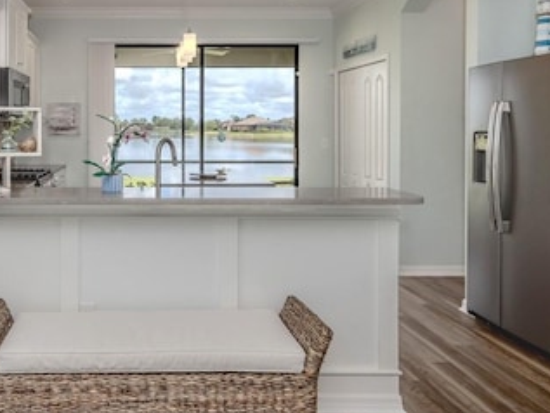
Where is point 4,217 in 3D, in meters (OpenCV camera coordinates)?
(-1.28, 0.05, 2.81)

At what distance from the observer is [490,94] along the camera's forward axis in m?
4.24

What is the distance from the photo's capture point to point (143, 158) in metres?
7.18

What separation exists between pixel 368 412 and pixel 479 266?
6.00 ft

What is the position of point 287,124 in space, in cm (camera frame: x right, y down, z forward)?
(13, -99, 733)

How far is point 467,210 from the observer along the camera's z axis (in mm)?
4633

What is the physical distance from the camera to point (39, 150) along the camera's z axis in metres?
3.23

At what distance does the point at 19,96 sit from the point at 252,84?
9.45 ft

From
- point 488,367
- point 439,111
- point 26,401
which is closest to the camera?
point 26,401

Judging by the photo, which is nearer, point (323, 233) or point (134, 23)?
point (323, 233)

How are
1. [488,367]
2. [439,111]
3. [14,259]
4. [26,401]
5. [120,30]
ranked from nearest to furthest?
1. [26,401]
2. [14,259]
3. [488,367]
4. [439,111]
5. [120,30]

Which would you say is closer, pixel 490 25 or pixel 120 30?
pixel 490 25

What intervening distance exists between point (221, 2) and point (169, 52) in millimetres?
923

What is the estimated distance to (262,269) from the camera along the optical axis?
9.90 feet

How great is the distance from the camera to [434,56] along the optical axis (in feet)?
18.1

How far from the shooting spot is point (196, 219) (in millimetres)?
2962

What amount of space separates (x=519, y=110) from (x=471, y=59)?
0.71 meters

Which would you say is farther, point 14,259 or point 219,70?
point 219,70

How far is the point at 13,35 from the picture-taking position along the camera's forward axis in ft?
16.7

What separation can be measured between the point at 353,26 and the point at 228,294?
427cm

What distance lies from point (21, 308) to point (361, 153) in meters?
4.24

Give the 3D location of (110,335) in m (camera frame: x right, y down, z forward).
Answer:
(-0.68, 0.52, 2.50)

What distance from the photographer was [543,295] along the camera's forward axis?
3.88m
